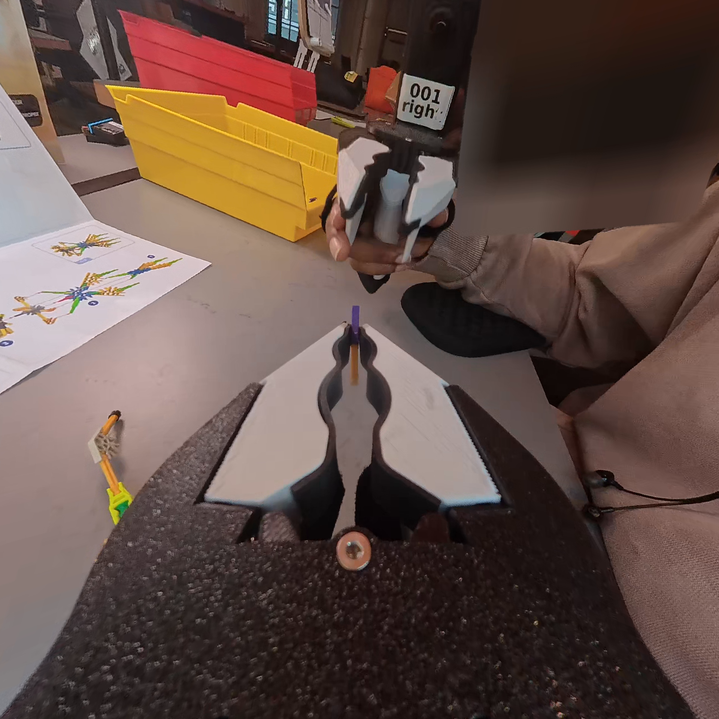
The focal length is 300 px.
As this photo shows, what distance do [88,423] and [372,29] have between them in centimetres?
687.1

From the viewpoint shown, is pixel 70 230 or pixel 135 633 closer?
pixel 135 633

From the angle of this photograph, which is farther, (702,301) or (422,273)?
(422,273)

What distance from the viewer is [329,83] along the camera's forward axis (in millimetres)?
1251

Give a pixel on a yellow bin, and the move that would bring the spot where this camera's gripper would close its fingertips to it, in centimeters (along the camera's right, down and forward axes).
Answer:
(218, 163), offset (-18.1, -23.6, 23.3)

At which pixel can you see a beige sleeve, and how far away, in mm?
(545,280), 346 mm

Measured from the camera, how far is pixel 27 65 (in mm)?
346

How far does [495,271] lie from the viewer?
34.1 centimetres

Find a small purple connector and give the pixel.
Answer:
(355, 319)

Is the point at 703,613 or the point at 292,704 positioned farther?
the point at 703,613

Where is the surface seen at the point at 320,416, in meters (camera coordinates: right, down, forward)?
(-0.011, 0.016, 0.085)

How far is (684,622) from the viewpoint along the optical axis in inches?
6.04

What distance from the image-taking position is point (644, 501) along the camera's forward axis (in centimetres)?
19.8

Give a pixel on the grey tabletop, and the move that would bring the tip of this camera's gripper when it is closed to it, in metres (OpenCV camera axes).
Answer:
(218, 350), offset (-0.118, 0.007, 0.099)

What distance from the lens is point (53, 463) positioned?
165 mm

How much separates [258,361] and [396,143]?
0.644 feet

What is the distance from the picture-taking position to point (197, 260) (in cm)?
33.7

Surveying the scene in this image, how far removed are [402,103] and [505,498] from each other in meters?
0.289

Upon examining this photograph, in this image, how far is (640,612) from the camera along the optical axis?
0.169 m

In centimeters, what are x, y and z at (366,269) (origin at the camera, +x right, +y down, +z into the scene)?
(0.7, -8.2, 27.6)

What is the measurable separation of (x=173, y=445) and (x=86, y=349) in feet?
0.358

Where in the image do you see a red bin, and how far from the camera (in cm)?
(218,73), 52.4 cm

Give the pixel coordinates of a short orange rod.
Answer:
(354, 363)
